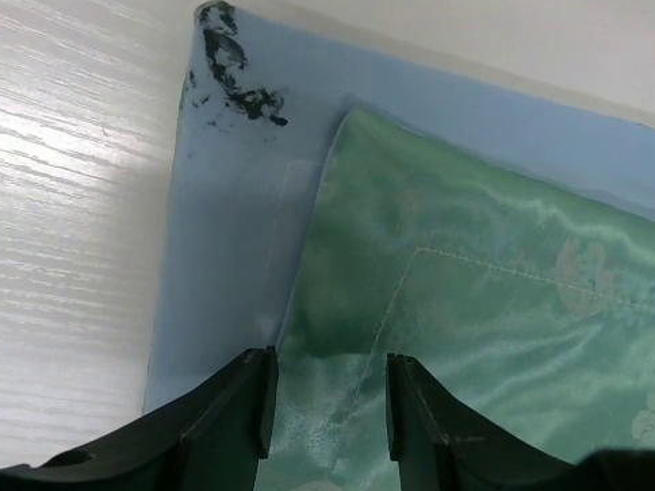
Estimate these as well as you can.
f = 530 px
To grasp the pale blue cloth at pixel (228, 246), the jaws have to slide left.
Projected onto the approach axis, the distance from the fingertips to the pale blue cloth at pixel (228, 246) comes to 1.8 cm.
